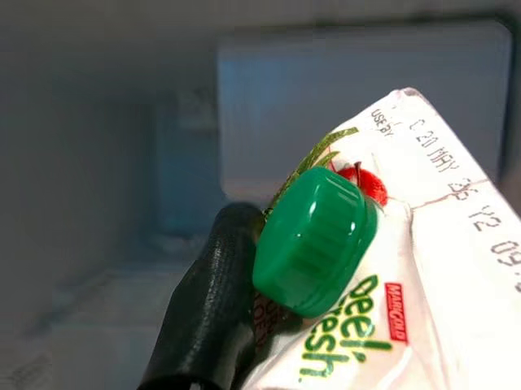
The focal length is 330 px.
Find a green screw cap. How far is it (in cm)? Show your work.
Location: (319, 231)
Opposite edges: (280, 303), (346, 180)
Size in pixels = sqrt((346 - 280)^2 + (303 - 180)^2) = 140 px
Physical size ≈ 2.8 cm
Distance from the camera = focal length * physical size / size in pixels = 330 * 2.8 / 140 = 6.6 cm
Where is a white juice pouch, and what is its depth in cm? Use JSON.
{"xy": [426, 317], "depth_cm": 5.6}
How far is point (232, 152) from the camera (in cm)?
20.8
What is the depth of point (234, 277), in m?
0.064
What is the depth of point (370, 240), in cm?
6.3
